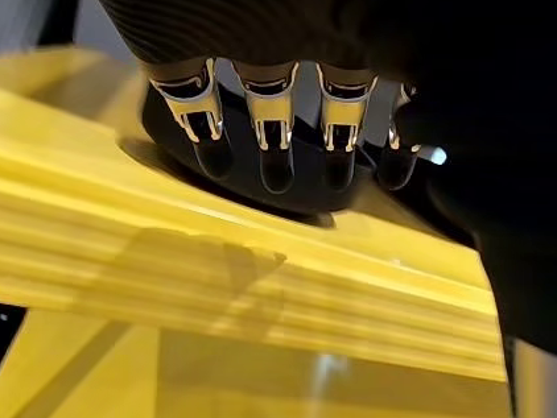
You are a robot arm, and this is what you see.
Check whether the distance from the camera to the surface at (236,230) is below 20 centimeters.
yes

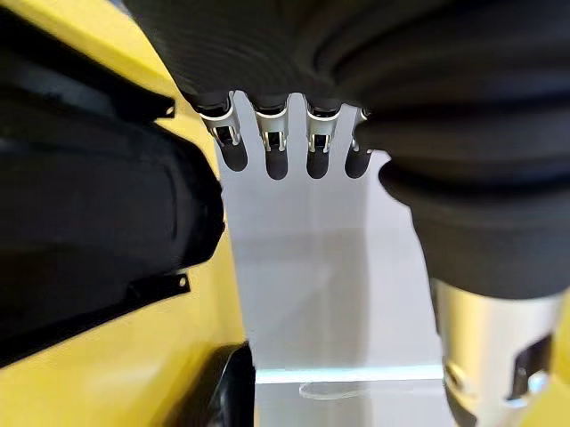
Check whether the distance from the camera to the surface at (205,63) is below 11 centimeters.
yes

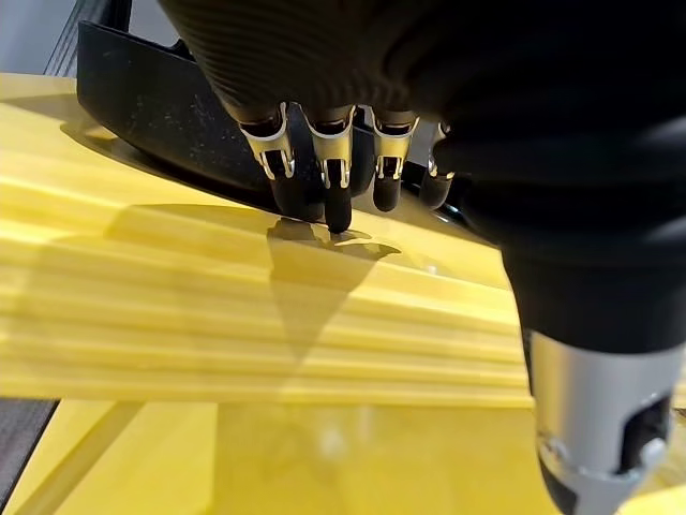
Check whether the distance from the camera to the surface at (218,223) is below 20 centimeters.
yes

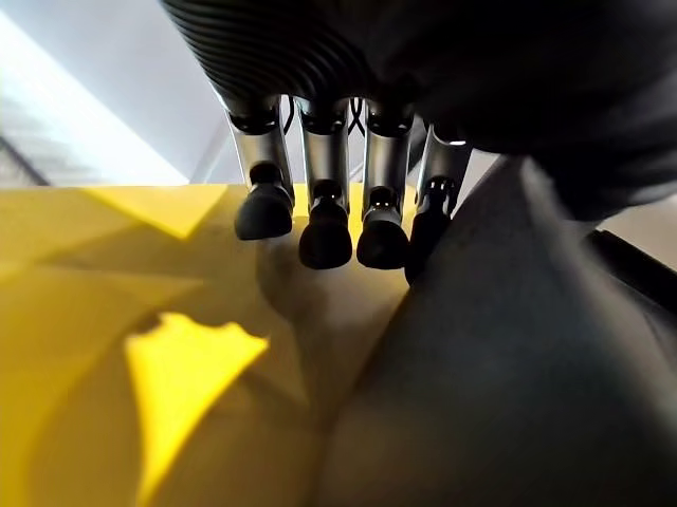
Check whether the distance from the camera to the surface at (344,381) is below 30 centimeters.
yes

